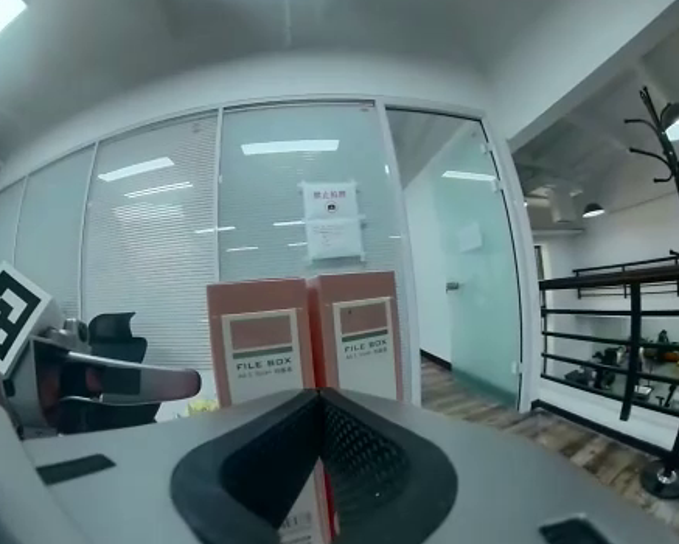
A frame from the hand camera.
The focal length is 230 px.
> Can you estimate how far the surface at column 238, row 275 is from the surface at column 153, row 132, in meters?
My estimate is 1.30 metres.
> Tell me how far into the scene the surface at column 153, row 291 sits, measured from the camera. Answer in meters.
1.18 metres or so.
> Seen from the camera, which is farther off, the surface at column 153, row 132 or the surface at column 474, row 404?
I think the surface at column 474, row 404.
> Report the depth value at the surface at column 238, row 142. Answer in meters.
Roughly 1.34 metres.
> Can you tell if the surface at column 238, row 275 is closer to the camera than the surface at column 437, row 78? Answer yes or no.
yes
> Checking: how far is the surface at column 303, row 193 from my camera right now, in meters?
Roughly 1.35 metres from the viewpoint.
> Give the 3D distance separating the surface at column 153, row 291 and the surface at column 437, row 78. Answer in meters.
roughly 2.65 metres
